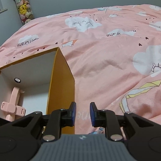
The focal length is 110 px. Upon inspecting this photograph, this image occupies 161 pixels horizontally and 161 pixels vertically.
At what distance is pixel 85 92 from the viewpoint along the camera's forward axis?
0.29 metres

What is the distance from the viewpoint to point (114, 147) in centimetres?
4.6

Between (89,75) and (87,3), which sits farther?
(87,3)

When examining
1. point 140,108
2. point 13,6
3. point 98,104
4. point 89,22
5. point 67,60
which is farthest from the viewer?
point 13,6

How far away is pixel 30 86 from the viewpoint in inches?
14.64

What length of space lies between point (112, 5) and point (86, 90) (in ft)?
6.57

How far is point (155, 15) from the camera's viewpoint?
26.85 inches

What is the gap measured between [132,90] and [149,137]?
0.532ft

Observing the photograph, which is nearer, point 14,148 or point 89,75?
point 14,148

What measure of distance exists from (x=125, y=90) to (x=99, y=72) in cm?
8.9

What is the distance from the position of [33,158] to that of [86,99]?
0.24 meters

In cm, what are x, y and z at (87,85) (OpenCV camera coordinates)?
(1.7, 1.2, 30.7)

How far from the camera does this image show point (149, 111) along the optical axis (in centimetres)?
14.3

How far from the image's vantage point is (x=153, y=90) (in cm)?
15.3

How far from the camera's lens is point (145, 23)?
60.7cm

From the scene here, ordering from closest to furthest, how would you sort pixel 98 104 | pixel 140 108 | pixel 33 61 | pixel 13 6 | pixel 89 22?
pixel 140 108 < pixel 98 104 < pixel 33 61 < pixel 89 22 < pixel 13 6

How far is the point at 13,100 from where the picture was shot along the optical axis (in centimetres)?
30.6

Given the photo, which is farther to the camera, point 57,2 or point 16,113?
point 57,2

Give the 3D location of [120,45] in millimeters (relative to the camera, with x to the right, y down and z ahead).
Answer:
(127, -109, 337)

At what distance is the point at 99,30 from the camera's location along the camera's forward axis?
0.62m

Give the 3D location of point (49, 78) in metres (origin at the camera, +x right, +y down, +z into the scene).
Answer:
(-0.093, -0.006, 0.343)

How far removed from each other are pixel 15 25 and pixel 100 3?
1679 mm

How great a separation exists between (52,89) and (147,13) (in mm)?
1035
